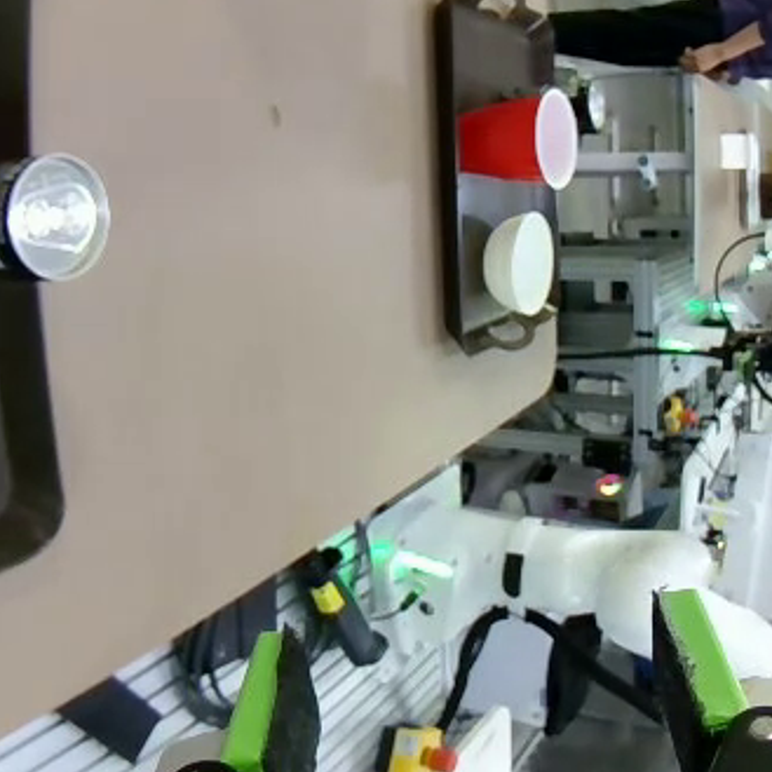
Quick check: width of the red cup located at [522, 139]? about 0.092 m
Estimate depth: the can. about 0.359 m
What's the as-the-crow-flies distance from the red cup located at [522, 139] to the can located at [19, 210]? about 0.670 m
